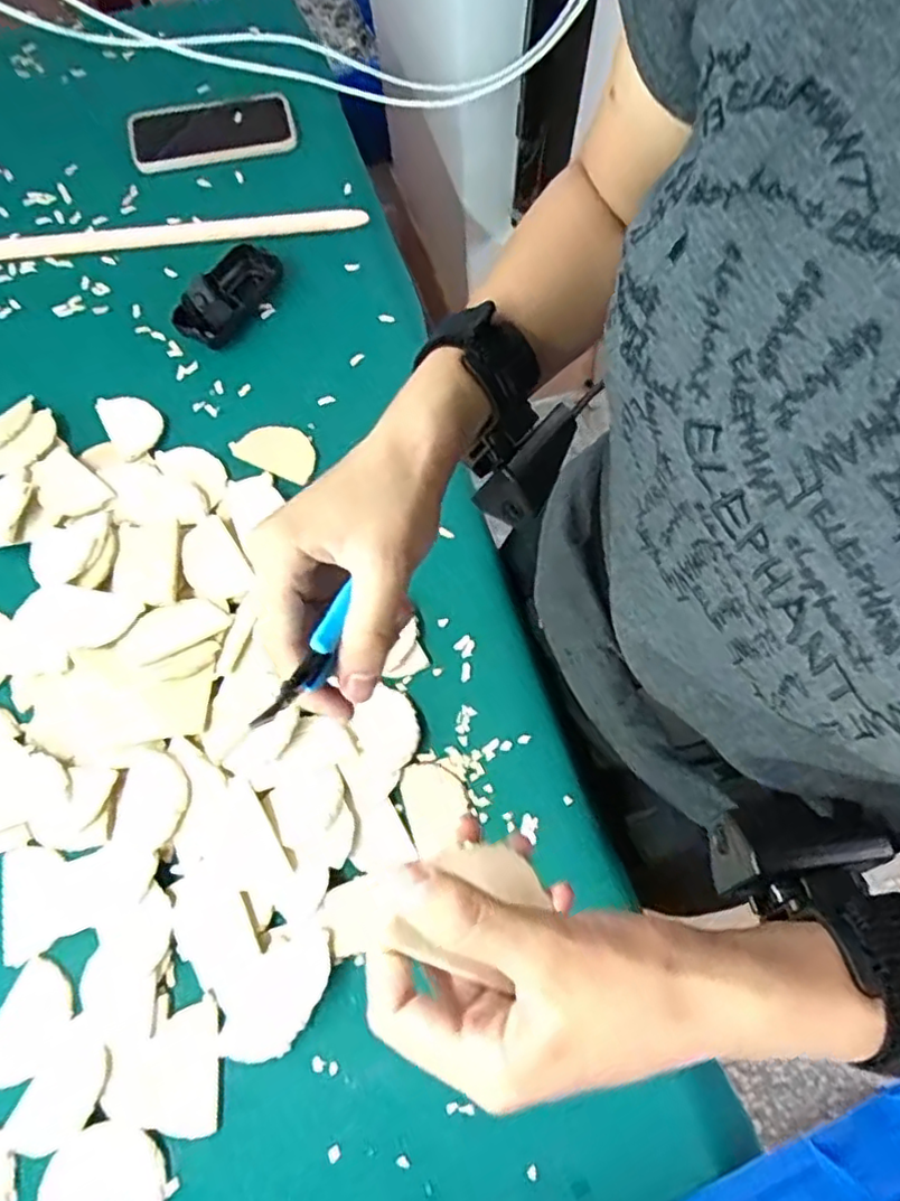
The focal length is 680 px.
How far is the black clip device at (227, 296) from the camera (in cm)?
62.5
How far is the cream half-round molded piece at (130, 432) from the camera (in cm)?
57.8
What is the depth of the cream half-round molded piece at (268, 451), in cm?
58.0
